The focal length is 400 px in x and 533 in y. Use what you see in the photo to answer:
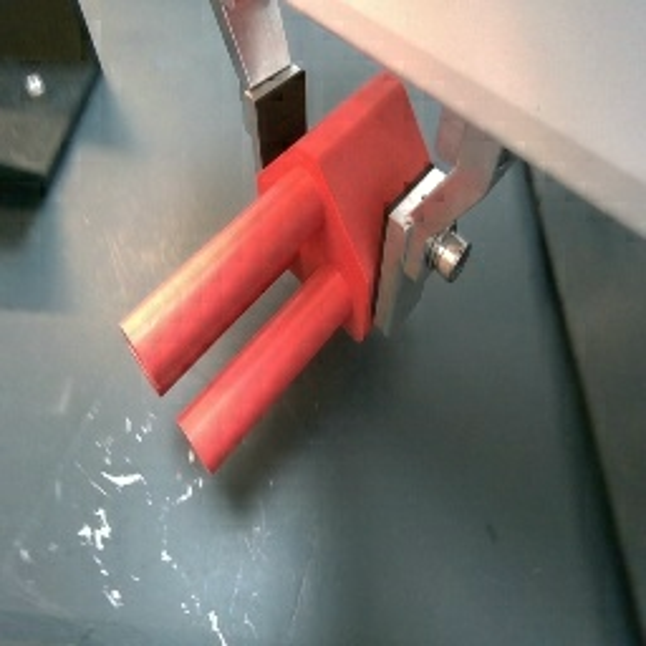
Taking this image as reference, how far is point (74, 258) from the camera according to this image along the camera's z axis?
0.608 ft

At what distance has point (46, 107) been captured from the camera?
217 millimetres

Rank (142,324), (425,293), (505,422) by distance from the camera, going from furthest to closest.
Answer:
(425,293) → (505,422) → (142,324)

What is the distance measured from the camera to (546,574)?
0.135m

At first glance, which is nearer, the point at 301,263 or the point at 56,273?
the point at 301,263

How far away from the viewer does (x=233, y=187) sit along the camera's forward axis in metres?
0.205

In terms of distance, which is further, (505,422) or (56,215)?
(56,215)

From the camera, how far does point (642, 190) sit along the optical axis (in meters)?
0.057

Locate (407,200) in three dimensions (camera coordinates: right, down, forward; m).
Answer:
(0.027, -0.027, 0.115)

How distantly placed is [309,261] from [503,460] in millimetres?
94

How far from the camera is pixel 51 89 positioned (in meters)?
0.223

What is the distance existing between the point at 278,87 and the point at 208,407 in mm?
87

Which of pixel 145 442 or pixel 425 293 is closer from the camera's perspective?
pixel 145 442

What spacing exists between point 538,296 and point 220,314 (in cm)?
14.7

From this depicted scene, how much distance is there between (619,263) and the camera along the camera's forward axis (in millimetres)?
157

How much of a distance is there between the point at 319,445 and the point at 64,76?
219mm

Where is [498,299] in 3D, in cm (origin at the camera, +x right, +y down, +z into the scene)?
(8.4, -0.8, 18.0)

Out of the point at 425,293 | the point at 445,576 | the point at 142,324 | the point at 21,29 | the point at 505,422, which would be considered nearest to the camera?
the point at 142,324

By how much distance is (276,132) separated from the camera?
149 millimetres

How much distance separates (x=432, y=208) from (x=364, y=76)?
16.3 centimetres

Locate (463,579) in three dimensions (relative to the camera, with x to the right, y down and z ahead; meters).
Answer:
(0.050, 0.066, 0.134)

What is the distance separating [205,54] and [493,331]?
21.5 centimetres

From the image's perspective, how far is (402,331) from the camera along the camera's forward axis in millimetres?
172
